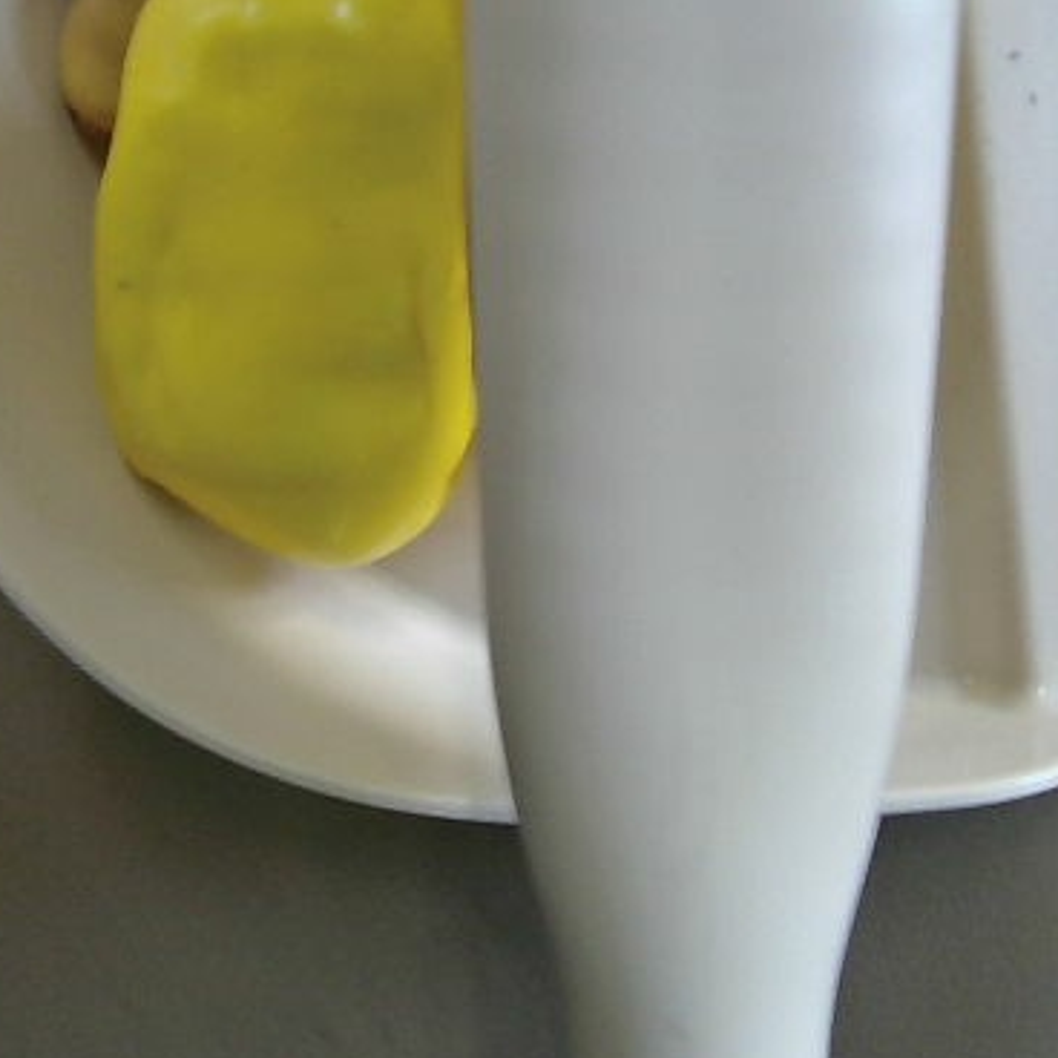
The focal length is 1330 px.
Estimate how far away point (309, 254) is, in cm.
17.2
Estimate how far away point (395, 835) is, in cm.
24.8
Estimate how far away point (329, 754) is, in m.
0.193
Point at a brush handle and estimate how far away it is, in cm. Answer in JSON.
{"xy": [717, 35], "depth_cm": 8.8}
